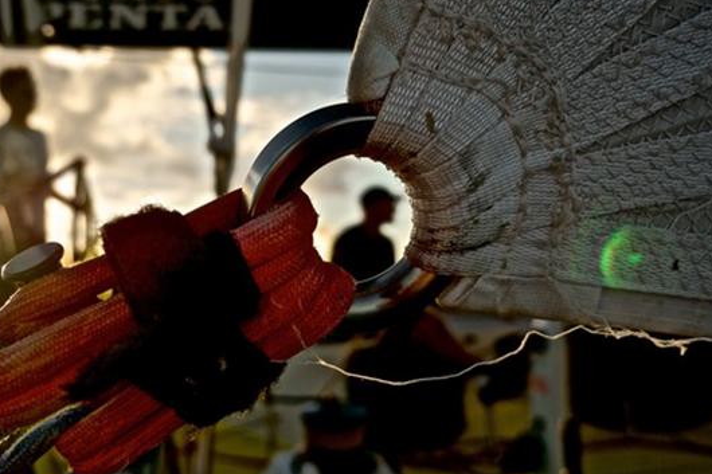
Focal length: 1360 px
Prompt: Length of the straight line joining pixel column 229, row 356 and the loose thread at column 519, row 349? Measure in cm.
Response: Roughly 21.2 cm in a straight line.

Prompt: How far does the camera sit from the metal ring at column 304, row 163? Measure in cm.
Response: It's about 70.7 cm away.

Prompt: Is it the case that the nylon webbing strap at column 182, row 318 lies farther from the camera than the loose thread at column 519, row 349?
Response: No

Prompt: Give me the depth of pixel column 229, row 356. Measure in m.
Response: Estimated at 0.696 m.

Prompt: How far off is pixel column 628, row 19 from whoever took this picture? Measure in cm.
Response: Maybe 71.3 cm.

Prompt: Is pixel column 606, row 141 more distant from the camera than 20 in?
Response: Yes

